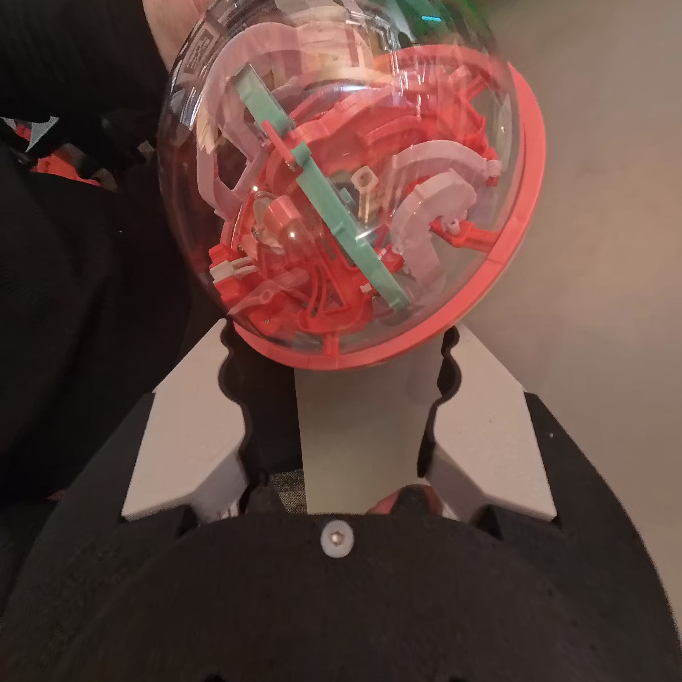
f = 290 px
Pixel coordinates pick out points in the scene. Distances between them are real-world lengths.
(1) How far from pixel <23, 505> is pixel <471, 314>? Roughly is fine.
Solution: About 39 cm.
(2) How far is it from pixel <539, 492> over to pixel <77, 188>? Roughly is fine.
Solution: That's roughly 43 cm.
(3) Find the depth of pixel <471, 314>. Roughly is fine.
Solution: I'd estimate 21 cm.
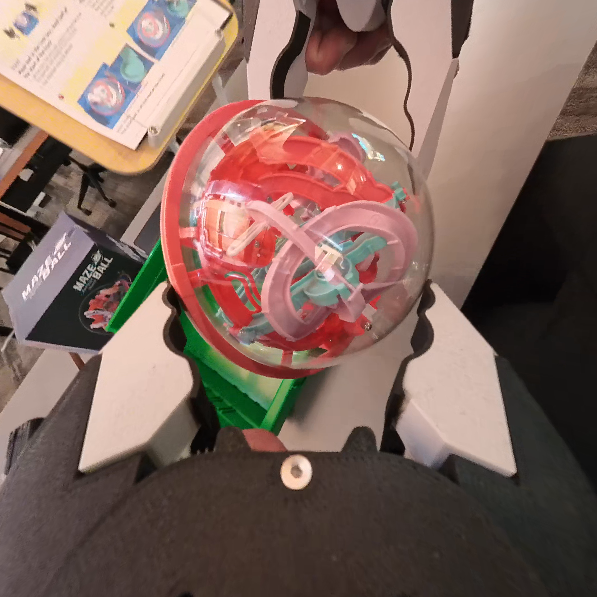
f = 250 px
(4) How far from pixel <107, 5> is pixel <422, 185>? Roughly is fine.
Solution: About 55 cm.
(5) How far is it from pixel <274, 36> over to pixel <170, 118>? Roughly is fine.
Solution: That's roughly 31 cm.
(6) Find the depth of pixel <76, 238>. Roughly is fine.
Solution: I'd estimate 38 cm.
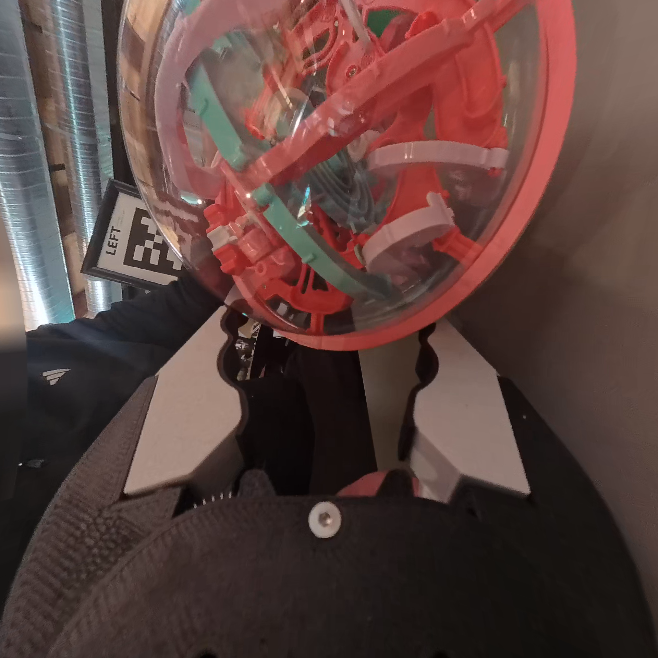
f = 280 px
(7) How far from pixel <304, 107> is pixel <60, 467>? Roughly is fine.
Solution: About 35 cm.
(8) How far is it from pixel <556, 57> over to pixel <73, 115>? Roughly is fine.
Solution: That's roughly 382 cm.
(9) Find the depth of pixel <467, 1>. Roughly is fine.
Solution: I'd estimate 7 cm.
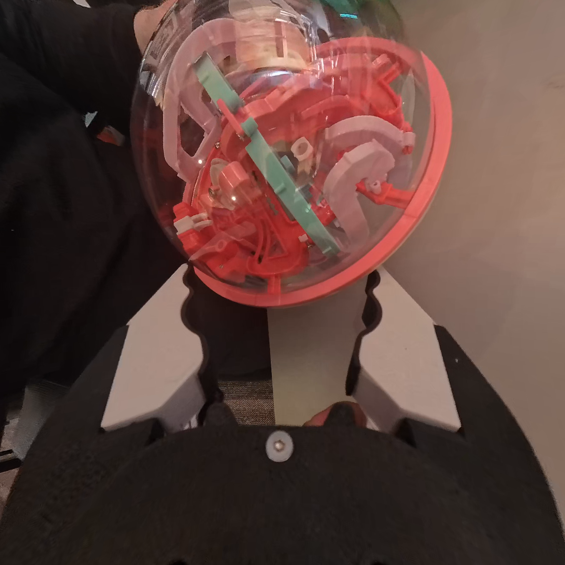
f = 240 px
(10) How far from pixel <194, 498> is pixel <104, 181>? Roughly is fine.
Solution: About 34 cm.
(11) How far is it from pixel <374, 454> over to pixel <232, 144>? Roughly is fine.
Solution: That's roughly 10 cm.
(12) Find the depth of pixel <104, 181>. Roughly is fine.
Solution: I'd estimate 27 cm.
